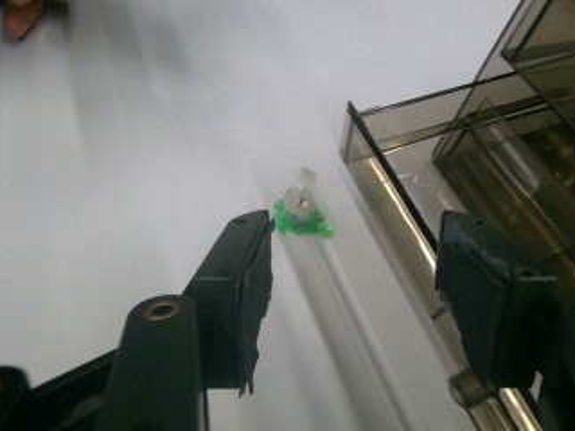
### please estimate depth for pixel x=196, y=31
~0.256 m

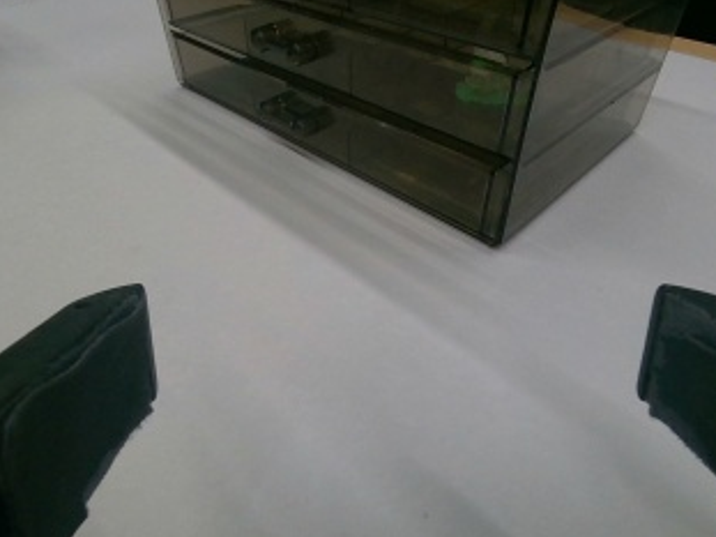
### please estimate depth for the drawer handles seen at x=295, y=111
~0.238 m

